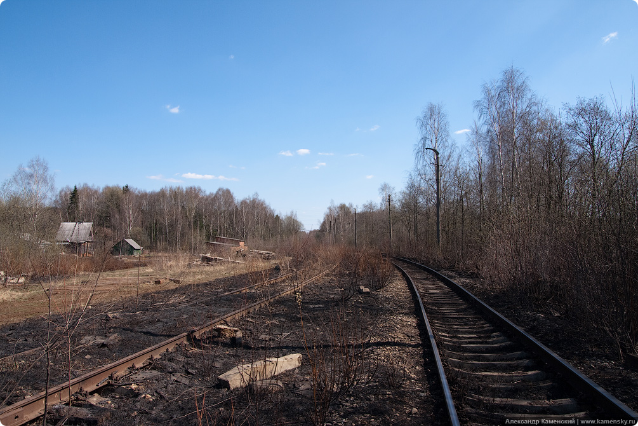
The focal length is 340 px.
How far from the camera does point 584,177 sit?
6.56 metres

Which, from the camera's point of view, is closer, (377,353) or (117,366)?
(117,366)

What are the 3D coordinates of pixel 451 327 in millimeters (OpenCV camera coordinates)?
(2790, 2397, 7098)

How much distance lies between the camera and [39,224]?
2384 centimetres

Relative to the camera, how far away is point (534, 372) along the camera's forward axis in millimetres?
4309

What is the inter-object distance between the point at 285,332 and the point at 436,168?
68.8 ft

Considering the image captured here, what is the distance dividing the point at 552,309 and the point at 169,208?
67658mm

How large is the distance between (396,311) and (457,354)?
3277 millimetres

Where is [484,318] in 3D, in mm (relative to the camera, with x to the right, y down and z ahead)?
(3687, 2361, 7539)

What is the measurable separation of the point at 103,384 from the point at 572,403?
5379 millimetres

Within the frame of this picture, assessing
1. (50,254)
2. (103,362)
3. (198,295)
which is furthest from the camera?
(50,254)

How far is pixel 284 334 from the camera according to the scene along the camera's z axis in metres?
6.70

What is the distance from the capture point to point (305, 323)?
752 cm

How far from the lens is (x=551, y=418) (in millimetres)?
3258

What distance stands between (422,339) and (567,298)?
10.5 ft

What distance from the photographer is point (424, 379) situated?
4.39 meters

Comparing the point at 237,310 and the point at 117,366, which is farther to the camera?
the point at 237,310

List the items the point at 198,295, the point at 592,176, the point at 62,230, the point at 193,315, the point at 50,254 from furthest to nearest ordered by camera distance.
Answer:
1. the point at 62,230
2. the point at 50,254
3. the point at 198,295
4. the point at 193,315
5. the point at 592,176

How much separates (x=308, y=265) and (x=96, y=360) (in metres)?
13.0

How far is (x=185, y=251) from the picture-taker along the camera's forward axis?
26.4 m

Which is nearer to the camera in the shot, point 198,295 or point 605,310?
point 605,310

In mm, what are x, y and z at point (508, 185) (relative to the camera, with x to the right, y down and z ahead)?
(11220, -1638, 20016)

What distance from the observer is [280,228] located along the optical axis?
60.8 meters
